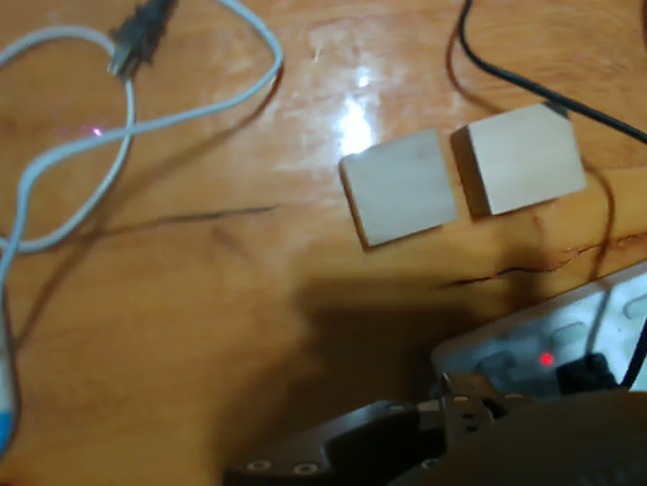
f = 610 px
Operator: Can you tell how far pixel (217,182) is from the camera?
Robot: 35.5 cm
Operator: Estimate how far from the lens pixel (491,96) is.
Robot: 34.9 cm
Operator: Which is nearest the camera out of pixel (333,330) and pixel (401,154)?
Robot: Pixel (401,154)
